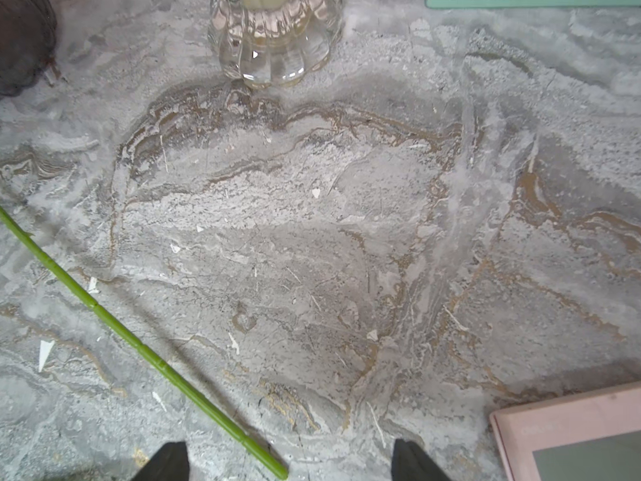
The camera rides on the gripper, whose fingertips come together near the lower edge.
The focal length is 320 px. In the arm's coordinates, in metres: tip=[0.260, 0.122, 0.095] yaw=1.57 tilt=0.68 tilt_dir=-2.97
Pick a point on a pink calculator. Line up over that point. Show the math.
Pink calculator: at (608, 475)
Going straight down, the gripper lands at: (316, 405)
Offset right in the image ~ 0.133 m
Offset up in the image ~ -0.022 m
Image right, in the arm's axes = (cos(yaw), sin(yaw)) = (cos(1.57), sin(1.57)) = (0.001, 1.000)
Image up, in the arm's axes = (-sin(yaw), cos(yaw)) = (-1.000, 0.001)
Move = offset right * image right + offset up * image up = 0.133 * (0.001, 1.000) + (-0.022) * (-1.000, 0.001) = (0.022, 0.133) m
New position = tip + move = (0.260, 0.122) + (0.022, 0.133) = (0.282, 0.255) m
Length of the move = sqrt(0.022**2 + 0.133**2) = 0.135 m
Lined up before the move (within 0.02 m)? 0.135 >= 0.02, so no
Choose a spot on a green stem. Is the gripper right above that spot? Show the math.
Green stem: at (150, 356)
Going straight down, the gripper lands at: (316, 405)
Offset right in the image ~ -0.091 m
Offset up in the image ~ 0.025 m
Image right, in the arm's axes = (cos(yaw), sin(yaw)) = (cos(1.57), sin(1.57)) = (0.001, 1.000)
Image up, in the arm's axes = (-sin(yaw), cos(yaw)) = (-1.000, 0.001)
Move = offset right * image right + offset up * image up = -0.091 * (0.001, 1.000) + 0.025 * (-1.000, 0.001) = (-0.025, -0.091) m
New position = tip + move = (0.260, 0.122) + (-0.025, -0.091) = (0.235, 0.031) m
Length of the move = sqrt((-0.025)**2 + (-0.091)**2) = 0.094 m
Lined up (within 0.02 m)? 0.094 >= 0.02, so no
